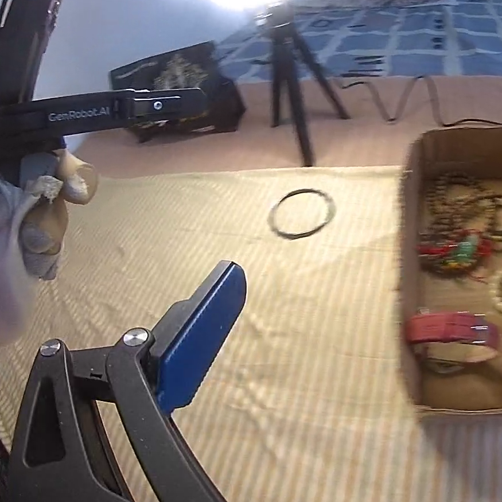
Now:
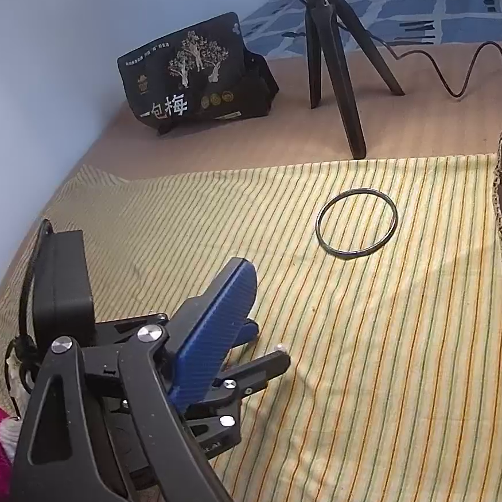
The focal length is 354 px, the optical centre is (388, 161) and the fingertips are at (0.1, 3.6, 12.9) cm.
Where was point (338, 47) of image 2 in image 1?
[295, 77]
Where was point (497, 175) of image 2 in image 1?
[402, 176]
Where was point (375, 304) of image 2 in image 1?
[311, 270]
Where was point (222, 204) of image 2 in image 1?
[196, 198]
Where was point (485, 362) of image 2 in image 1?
[392, 314]
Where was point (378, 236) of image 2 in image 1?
[317, 223]
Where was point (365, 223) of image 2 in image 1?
[308, 214]
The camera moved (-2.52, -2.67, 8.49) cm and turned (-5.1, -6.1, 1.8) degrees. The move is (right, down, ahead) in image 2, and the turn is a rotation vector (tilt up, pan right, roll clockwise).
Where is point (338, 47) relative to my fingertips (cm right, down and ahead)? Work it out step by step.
In image 1: (295, 77)
Lens distortion: small
Corrected for the turn = (295, 77) rotated by (5.1, 6.1, -1.8) degrees = (329, 48)
Shift in x = 329 − 338 = -9 px, too small to triangulate
Depth ≈ 32.9 cm
Right of the camera ≈ -4.8 cm
Down from the camera ≈ -11.1 cm
From the fingertips = (right, down, depth) − fingertips = (-4.8, -11.1, 32.9) − (0.1, 3.6, 12.9) = (-4.9, -14.7, 20.0) cm
Would closing now pinch that exact spot? no
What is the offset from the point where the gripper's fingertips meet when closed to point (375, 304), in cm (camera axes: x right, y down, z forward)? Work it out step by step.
In image 1: (311, 270)
Lens distortion: small
Corrected for the turn = (311, 270) rotated by (5.1, 6.1, -1.8) degrees = (354, 237)
Shift in y = 237 − 304 = -67 px
Pixels from centre = 237 − 161 = 76 px
Depth = (focal length × move down − pixels from centre × move ahead) / shift = (354 × (-2.67) − 76 × 8.49) / (-67) = (-945.18 − 645.24) / (-67) = -1590.42 / (-67) = 23.7 cm
Right of the camera ≈ -0.9 cm
Down from the camera ≈ 10.2 cm
From the fingertips = (right, down, depth) − fingertips = (-0.9, 10.2, 23.7) − (0.1, 3.6, 12.9) = (-1.0, 6.6, 10.8) cm
Would closing now pinch that exact spot? no
